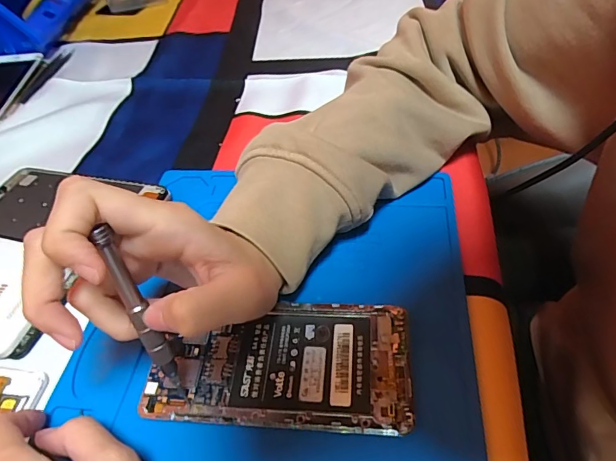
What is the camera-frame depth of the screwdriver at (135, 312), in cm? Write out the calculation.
Edge pixels: (96, 227), (184, 398)
Real span across the view ~ 8.8 cm
Apparent span = sqrt((184 - 96)**2 + (398 - 227)**2) = 192 px
Focal length ~ 430 px
Depth = focal length * real span / apparent span = 430 * 8.8 / 192 = 19.7 cm
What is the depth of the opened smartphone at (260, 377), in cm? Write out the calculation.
Edge pixels: (149, 371), (412, 384)
Real span across the view ~ 14.4 cm
Apparent span = sqrt((412 - 149)**2 + (384 - 371)**2) = 263 px
Depth = focal length * real span / apparent span = 430 * 14.4 / 263 = 23.5 cm
